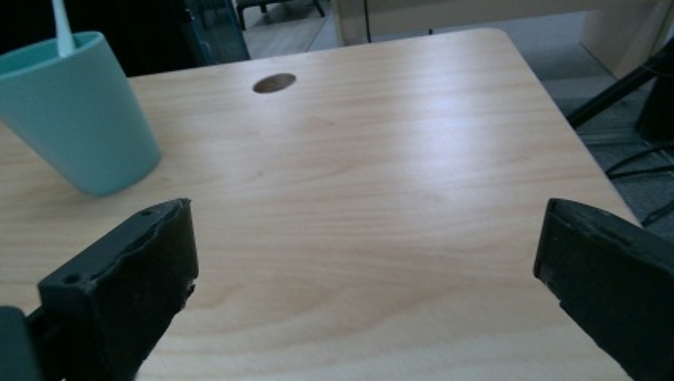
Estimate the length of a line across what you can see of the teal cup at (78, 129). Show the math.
Real span ≈ 12.5 cm
Edges: (35, 44), (110, 193)
Apparent span = √((110 − 35)² + (193 − 44)²) = 167 px
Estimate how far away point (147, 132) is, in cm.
27.5
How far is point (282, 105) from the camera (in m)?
0.33
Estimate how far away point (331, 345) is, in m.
0.15
